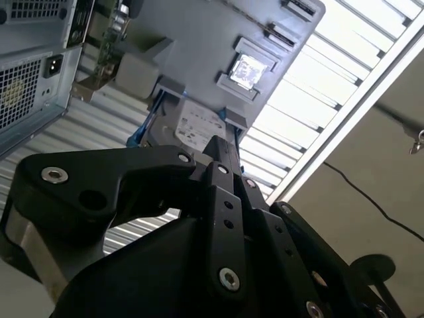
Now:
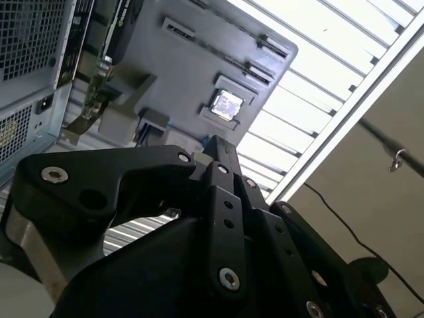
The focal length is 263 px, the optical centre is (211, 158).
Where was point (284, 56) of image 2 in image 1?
[312, 13]
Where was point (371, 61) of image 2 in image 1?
[403, 23]
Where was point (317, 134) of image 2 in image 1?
[340, 107]
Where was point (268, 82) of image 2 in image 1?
[292, 45]
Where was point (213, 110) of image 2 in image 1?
[232, 77]
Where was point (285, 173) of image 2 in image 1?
[305, 150]
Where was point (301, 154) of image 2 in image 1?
[322, 129]
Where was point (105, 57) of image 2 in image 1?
[120, 6]
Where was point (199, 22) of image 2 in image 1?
out of view
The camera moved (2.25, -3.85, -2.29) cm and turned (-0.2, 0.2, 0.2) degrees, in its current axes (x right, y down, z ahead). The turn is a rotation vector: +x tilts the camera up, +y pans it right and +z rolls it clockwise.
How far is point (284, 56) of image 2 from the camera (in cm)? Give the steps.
Match in image 1: (312, 13)
Lens distortion: small
Without the rotation = (312, 13) rotated by (0.2, -0.2, -0.2) degrees = (311, 12)
Parallax in y = 12 - 56 = -44 px
Pixels from centre = 12 - 158 = -146 px
Depth = (focal length · move down - pixels from centre · move ahead) / parallax = (263 · (-3.85) - (-146) · (-2.29)) / (-44) = (-1012.55 - 334.34) / (-44) = -1346.89 / (-44) = 30.6 cm
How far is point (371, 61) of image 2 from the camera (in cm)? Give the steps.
Match in image 1: (403, 23)
Lens distortion: small
Without the rotation = (403, 23) rotated by (0.2, -0.2, -0.2) degrees = (401, 22)
Parallax in y = 22 - 61 = -39 px
Pixels from centre = 22 - 158 = -136 px
Depth = (focal length · move down - pixels from centre · move ahead) / parallax = (263 · (-3.85) - (-136) · (-2.29)) / (-39) = (-1012.55 - 311.44) / (-39) = -1323.99 / (-39) = 33.9 cm
